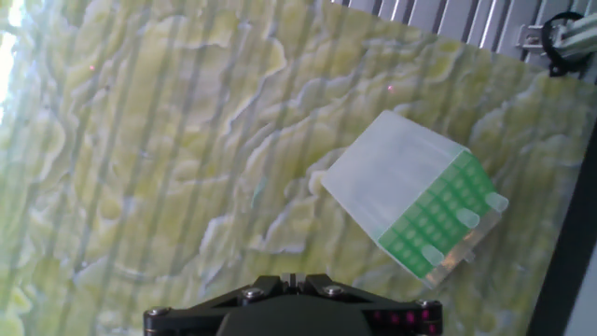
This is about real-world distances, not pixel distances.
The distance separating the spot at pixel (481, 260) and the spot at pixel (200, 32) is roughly 0.471 m.
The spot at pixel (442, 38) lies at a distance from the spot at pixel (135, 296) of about 0.518 m.
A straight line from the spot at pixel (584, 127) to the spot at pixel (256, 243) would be 0.451 m long.
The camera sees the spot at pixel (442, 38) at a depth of 0.542 m.
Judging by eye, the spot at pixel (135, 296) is 0.553 m from the camera.
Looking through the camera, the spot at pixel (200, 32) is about 0.535 m away.
